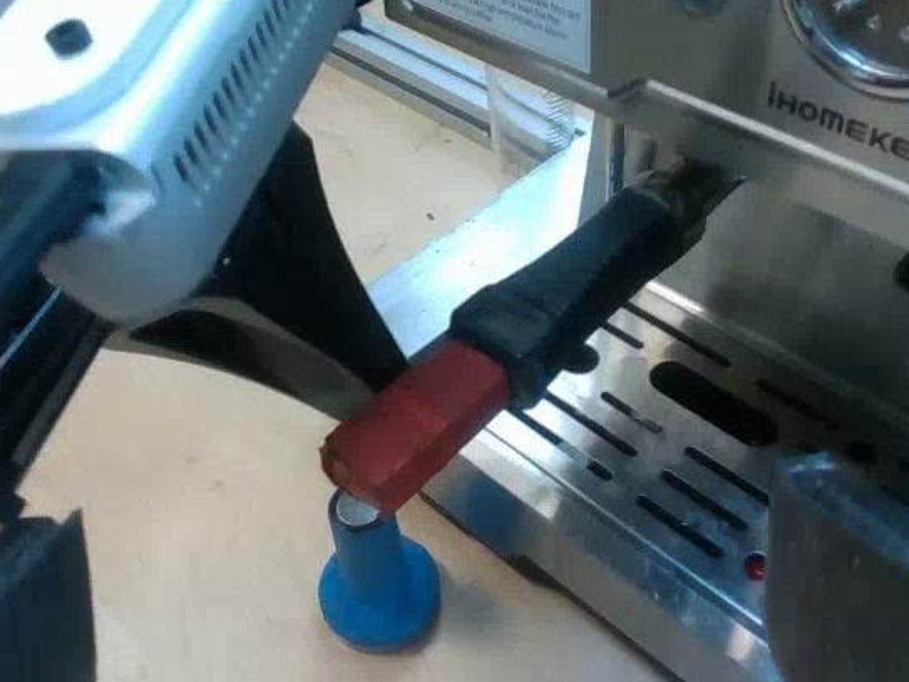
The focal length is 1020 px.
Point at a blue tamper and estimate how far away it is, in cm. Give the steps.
Location: (377, 589)
Opposite edges: (325, 567), (440, 582)
Apparent size = √((440 - 325)² + (582 - 567)²) = 116 px
True size ≈ 4.7 cm
Depth = focal length · true size / apparent size = 1020 · 4.7 / 116 = 41.3 cm
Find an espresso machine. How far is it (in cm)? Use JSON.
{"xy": [796, 94], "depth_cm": 22.4}
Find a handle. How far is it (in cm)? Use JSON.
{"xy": [561, 304], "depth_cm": 26.0}
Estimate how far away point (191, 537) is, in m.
0.46
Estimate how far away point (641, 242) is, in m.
0.28
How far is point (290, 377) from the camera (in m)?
0.25
